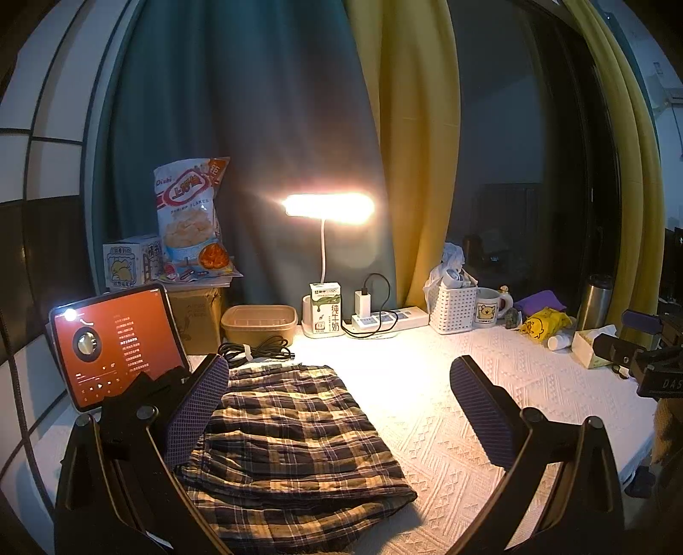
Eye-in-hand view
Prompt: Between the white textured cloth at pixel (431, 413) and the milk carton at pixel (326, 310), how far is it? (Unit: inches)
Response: Approximately 12.4 inches.

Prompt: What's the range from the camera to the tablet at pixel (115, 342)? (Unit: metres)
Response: 0.306 metres or so.

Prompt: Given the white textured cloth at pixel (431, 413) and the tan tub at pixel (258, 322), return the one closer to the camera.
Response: The nearer one is the white textured cloth.

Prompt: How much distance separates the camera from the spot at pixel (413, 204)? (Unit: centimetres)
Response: Somewhere near 56.1 centimetres.

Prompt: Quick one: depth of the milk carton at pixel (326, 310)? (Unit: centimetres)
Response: About 57.4 centimetres from the camera.

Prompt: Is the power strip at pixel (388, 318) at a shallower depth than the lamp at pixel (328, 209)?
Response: No

